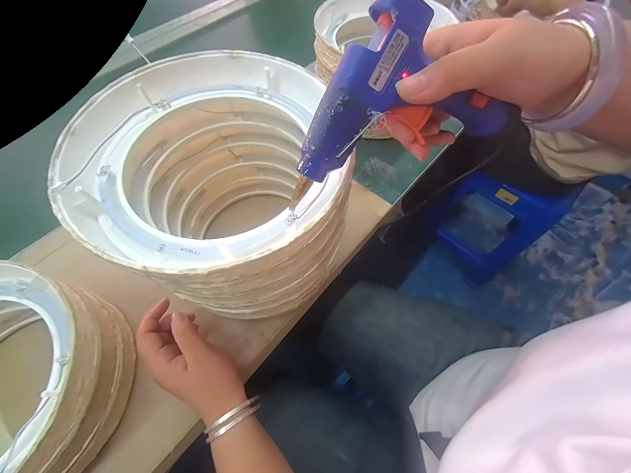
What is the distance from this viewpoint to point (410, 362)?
402 millimetres

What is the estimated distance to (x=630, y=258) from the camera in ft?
3.756

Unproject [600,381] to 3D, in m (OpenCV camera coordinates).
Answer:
(0.167, 0.085, 0.155)

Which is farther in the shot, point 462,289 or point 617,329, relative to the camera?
point 462,289

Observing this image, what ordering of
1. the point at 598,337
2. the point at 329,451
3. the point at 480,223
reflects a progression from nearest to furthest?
1. the point at 598,337
2. the point at 329,451
3. the point at 480,223

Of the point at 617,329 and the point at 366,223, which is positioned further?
the point at 366,223

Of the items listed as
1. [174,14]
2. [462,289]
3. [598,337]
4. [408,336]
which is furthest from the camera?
[462,289]

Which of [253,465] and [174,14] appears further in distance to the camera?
[174,14]

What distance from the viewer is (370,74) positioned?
0.478 ft

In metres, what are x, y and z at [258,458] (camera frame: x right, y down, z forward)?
(-0.050, 0.198, 0.236)

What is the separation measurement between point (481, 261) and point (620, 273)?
0.667 m

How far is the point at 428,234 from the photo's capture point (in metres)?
1.078

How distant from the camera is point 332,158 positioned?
0.530ft

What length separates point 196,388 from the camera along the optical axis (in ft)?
0.780

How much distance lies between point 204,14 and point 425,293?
1.169m

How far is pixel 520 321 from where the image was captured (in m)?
1.025

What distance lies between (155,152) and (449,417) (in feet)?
1.382

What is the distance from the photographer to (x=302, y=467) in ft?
1.027

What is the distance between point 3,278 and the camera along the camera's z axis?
0.255m

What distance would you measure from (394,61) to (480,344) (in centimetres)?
39.6

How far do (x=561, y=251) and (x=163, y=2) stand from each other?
5.594 feet

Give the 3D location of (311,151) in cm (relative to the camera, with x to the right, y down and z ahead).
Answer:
(-0.2, -5.1, 15.9)

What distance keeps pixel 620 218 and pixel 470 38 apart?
1.694m
